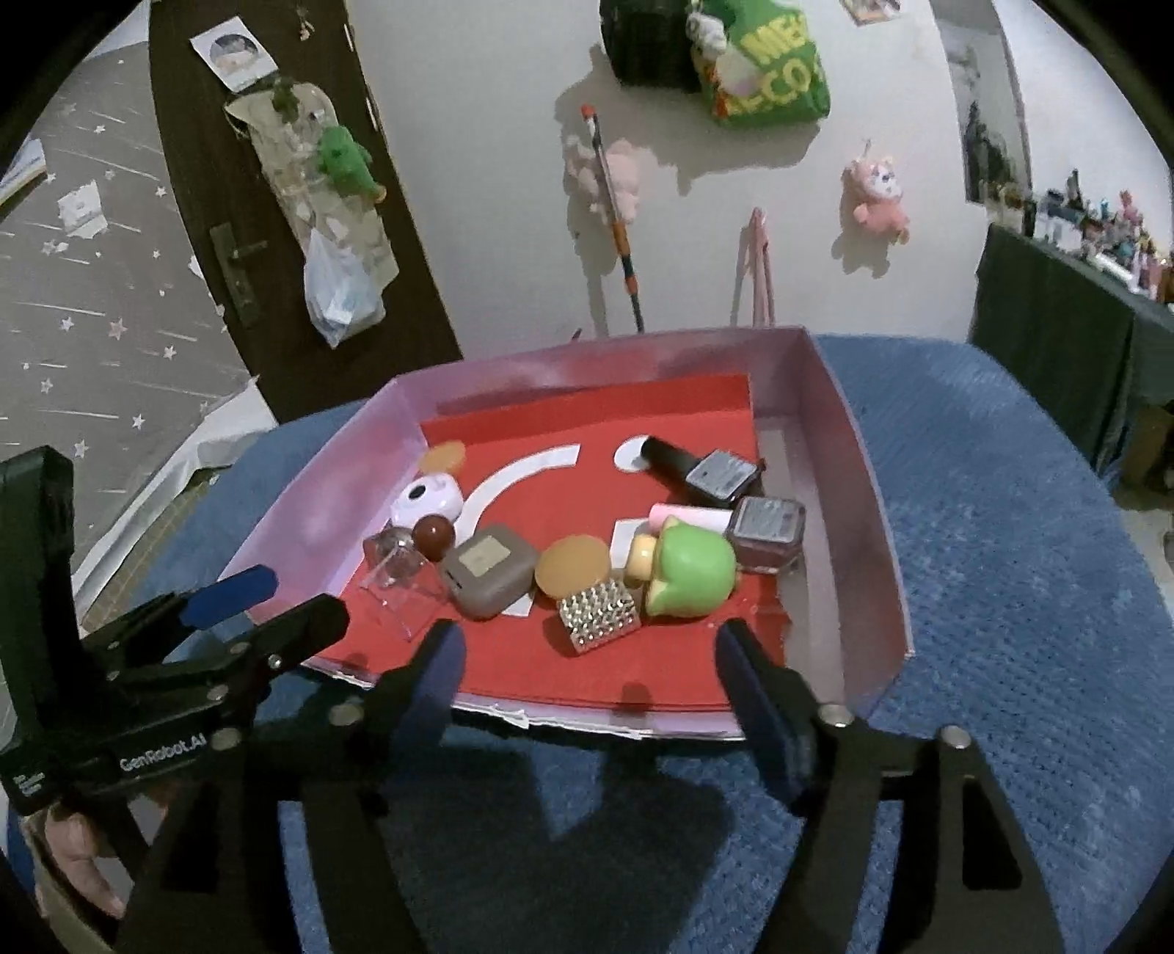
| width of the green toy @ (x=687, y=568) in scene | 4.6 centimetres. |
| camera range to the green toy @ (x=687, y=568) | 17.5 centimetres. |
| the pink-walled box depth estimate | 15.4 centimetres. |
